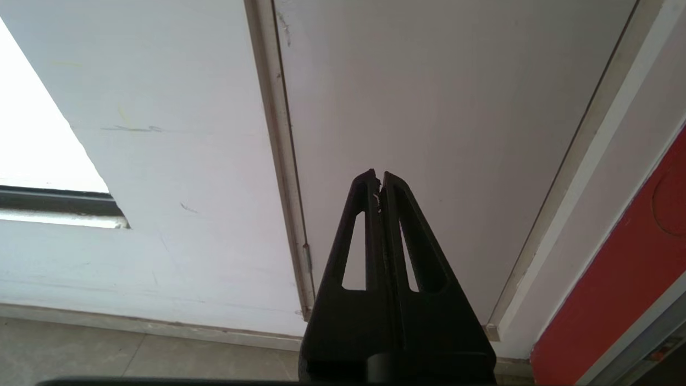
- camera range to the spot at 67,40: 58.8 cm.
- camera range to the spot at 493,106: 60.1 cm.
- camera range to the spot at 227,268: 94.0 cm.
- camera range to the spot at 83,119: 68.5 cm.
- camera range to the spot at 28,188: 94.7 cm.
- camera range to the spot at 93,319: 122.3 cm.
